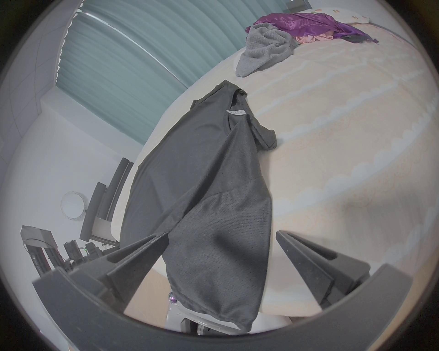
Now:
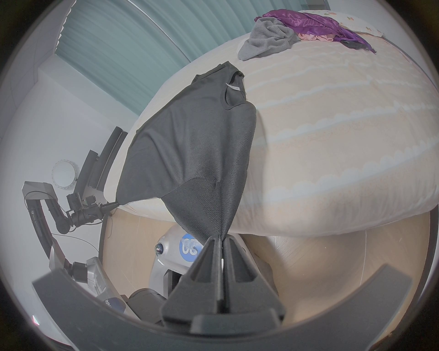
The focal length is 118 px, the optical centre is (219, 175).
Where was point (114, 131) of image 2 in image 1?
[121, 163]
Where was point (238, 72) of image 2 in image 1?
[239, 90]
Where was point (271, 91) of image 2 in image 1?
[293, 111]
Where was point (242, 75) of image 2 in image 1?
[244, 93]
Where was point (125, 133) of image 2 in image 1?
[132, 164]
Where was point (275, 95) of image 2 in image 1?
[301, 117]
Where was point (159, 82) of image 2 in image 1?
[160, 111]
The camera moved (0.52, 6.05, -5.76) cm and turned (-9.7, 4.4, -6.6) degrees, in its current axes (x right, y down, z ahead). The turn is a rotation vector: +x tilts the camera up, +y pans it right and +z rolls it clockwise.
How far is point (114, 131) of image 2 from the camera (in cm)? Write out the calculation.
In image 1: (121, 163)
Lens distortion: too large to triangulate
Estimated depth ≈ 169.9 cm
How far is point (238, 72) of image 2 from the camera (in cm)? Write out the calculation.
In image 1: (239, 90)
Lens distortion: too large to triangulate
Estimated depth ≈ 25.5 cm
